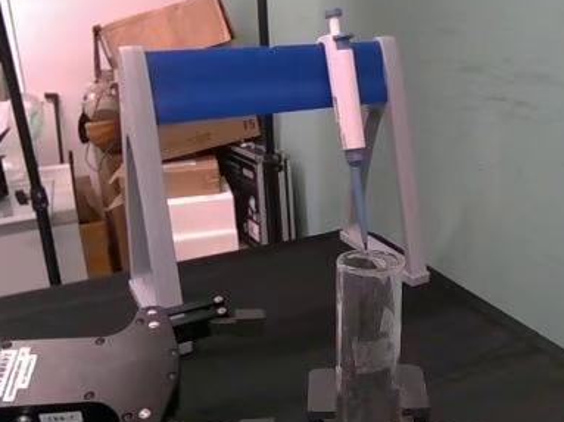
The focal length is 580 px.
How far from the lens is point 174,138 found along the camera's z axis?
1801 mm

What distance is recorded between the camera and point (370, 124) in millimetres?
686

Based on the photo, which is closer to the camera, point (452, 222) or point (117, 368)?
point (117, 368)

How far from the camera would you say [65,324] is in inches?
24.54

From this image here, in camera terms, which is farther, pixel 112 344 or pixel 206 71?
pixel 206 71

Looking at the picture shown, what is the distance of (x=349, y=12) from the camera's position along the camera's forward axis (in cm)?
130.9

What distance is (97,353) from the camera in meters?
0.336

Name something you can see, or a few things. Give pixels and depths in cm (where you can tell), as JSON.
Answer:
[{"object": "pipette stand", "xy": [259, 86], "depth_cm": 57.7}, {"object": "tube", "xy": [368, 335]}]

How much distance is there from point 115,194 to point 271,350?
1.352m

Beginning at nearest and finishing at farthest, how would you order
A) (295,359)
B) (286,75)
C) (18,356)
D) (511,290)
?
1. (18,356)
2. (295,359)
3. (286,75)
4. (511,290)

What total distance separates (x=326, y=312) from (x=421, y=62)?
658 millimetres

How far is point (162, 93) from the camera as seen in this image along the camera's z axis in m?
0.540

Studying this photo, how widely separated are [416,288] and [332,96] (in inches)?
9.32

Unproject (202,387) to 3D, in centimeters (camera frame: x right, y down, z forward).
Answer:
(-6.7, 15.2, 51.4)

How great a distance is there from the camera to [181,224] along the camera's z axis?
1728mm

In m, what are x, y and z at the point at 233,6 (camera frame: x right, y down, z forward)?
(-0.173, -0.738, 2.073)

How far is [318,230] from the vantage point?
171.3 cm

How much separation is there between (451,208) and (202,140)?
37.67 inches
